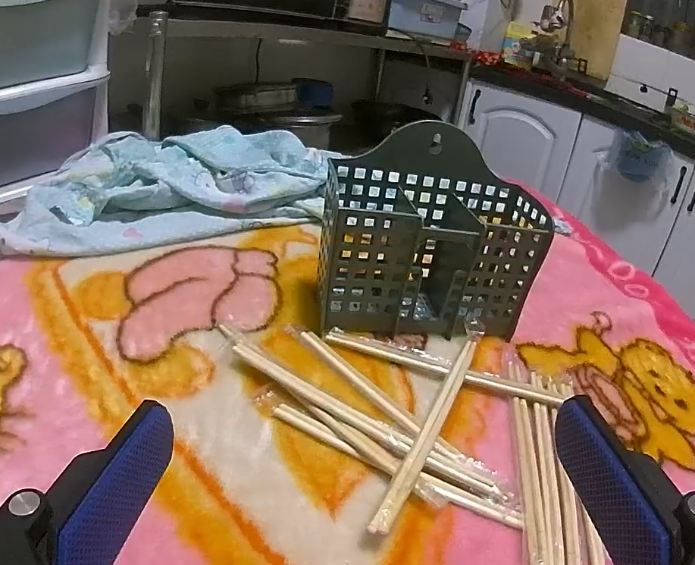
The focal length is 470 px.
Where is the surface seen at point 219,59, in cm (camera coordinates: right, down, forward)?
(-35.0, -60.5, 113.8)

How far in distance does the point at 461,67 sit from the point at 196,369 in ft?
4.900

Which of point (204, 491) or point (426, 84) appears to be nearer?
point (204, 491)

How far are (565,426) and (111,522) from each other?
10.3cm

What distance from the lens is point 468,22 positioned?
1655 millimetres

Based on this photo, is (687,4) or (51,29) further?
(687,4)

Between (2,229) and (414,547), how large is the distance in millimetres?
449

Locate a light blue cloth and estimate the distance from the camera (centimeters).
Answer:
(176, 183), 48.9 centimeters

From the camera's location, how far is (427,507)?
9.56 inches

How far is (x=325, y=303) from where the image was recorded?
0.353 metres

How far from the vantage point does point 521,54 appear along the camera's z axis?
1.745 m

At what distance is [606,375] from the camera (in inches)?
14.54

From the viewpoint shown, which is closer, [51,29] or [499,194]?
[499,194]

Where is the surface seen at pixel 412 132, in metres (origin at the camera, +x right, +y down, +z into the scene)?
(0.052, -0.122, 0.364)

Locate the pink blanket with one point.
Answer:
(221, 557)

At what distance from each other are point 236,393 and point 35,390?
0.143 metres

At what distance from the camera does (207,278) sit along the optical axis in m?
0.406

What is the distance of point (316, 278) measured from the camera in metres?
0.435

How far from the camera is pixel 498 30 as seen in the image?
5.723 feet
